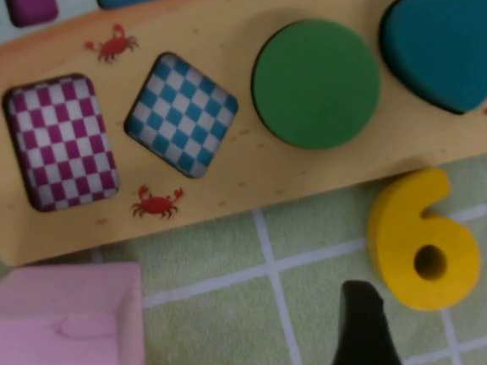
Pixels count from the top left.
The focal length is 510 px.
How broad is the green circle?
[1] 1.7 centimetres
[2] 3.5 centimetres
2
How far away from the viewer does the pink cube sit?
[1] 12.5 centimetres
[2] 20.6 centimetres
1
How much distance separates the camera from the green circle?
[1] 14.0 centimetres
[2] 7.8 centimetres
1
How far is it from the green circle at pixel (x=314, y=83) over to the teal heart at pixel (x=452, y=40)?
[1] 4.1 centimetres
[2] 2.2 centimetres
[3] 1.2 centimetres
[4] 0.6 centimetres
1
